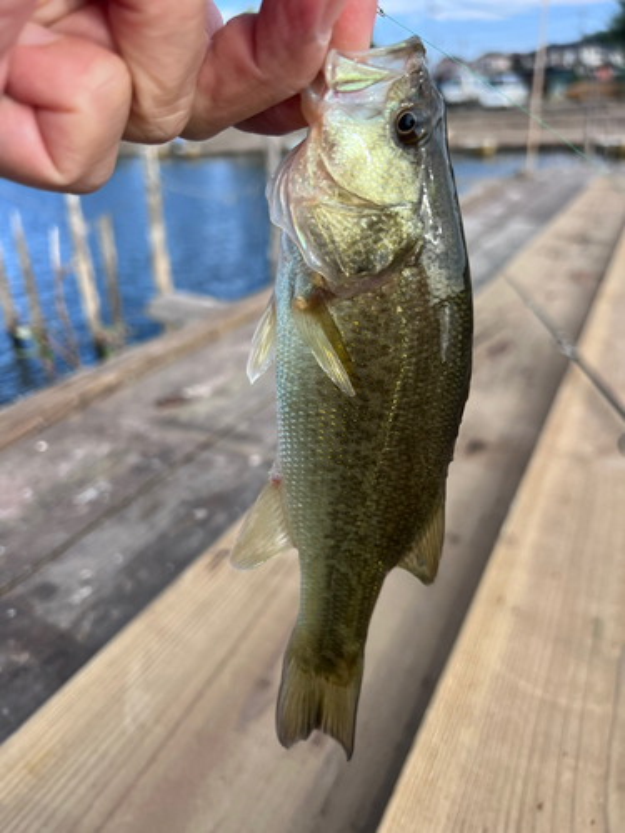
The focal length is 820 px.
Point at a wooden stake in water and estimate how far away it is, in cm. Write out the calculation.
Position in the image: (85, 274)
Opposite edges: (70, 194), (100, 357)
Size in pixels = sqrt((100 - 70)**2 + (357 - 194)**2) = 166 px
Real size ~ 75.0 cm
Distance = focal length * real size / size in pixels = 820 * 75.0 / 166 = 370.5 cm
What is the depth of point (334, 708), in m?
0.448
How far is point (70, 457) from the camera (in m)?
1.010
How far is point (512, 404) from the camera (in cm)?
96.4
